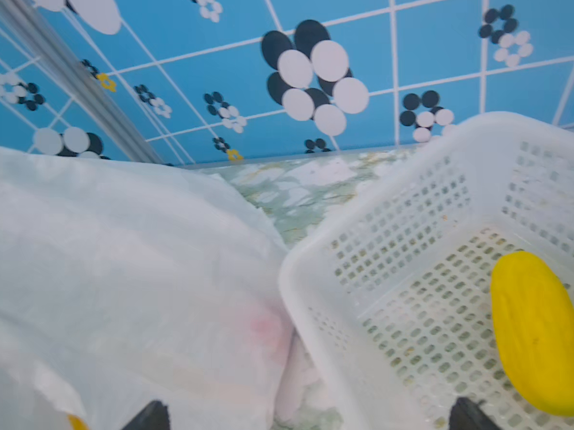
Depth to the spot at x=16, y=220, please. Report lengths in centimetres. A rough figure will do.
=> Looks like 23 centimetres.
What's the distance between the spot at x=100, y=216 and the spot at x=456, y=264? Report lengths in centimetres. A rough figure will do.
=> They're about 34 centimetres apart.
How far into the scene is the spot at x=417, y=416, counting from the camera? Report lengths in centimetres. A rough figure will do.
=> Around 26 centimetres.
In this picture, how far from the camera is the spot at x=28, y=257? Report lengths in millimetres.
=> It's 230 millimetres away.
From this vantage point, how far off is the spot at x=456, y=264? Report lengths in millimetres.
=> Maybe 334 millimetres.
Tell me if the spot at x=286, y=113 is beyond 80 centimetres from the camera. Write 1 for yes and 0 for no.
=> 0
